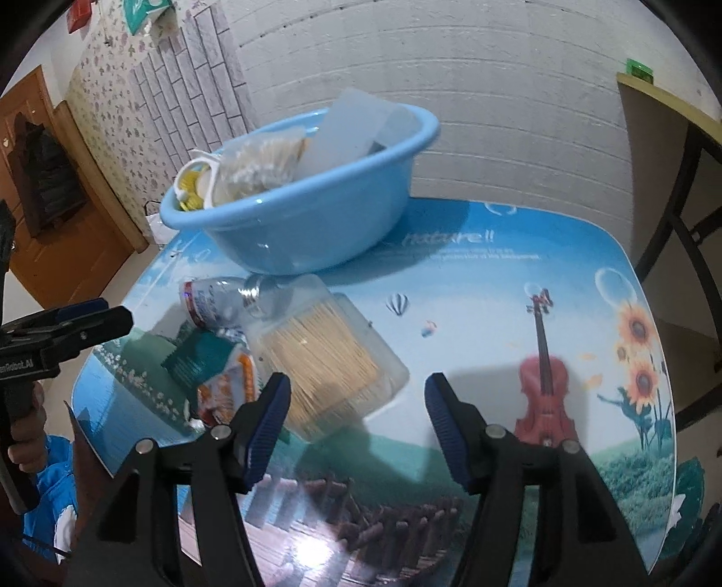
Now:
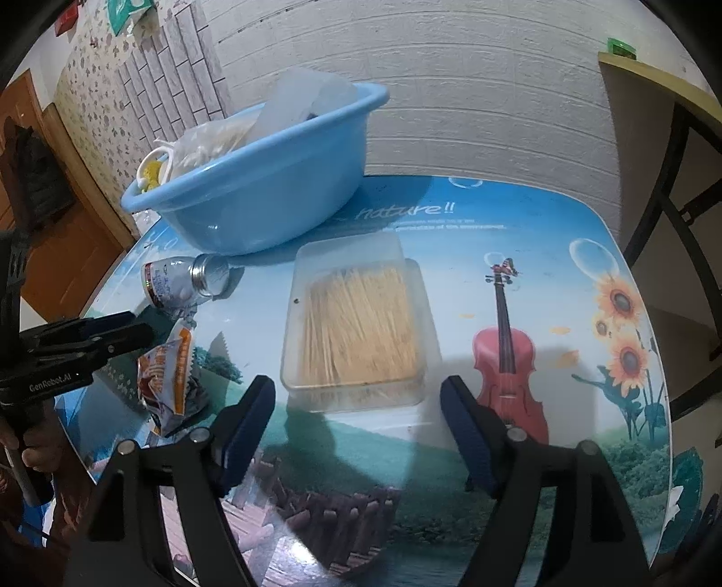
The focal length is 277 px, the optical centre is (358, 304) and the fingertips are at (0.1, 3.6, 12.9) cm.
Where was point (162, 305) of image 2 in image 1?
[204, 324]
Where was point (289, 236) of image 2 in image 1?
[340, 260]
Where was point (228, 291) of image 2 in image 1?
[278, 313]
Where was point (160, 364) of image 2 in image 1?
[227, 395]
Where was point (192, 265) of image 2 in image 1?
[242, 286]
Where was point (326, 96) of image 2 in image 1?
[391, 127]
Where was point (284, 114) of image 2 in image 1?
[343, 139]
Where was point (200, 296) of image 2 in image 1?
[248, 317]
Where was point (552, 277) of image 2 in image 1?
[580, 306]
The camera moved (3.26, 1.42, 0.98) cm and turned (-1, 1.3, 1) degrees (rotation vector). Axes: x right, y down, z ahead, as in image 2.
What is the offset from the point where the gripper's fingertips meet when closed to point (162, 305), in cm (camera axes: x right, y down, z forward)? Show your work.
Same point in image 1: (204, 324)
Lens distortion: too large to triangulate
Estimated depth: about 18.6 cm
Right of the camera: about -16.1 cm
Down from the camera: about 0.0 cm
Offset = (right, down, depth) - fingertips = (-16.1, 0.0, 18.6) - (0.1, 3.6, 12.9) = (-16.2, -3.6, 5.7) cm
Between the fingers? no
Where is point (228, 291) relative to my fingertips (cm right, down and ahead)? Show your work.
Same point in image 1: (278, 313)
Lens distortion: too large to triangulate
Estimated depth: about 19.3 cm
Right of the camera: about -9.8 cm
Down from the camera: about -1.0 cm
Offset = (right, down, depth) - fingertips = (-9.8, -1.0, 19.3) - (0.1, 3.6, 12.9) = (-9.9, -4.6, 6.4) cm
Between the fingers? no
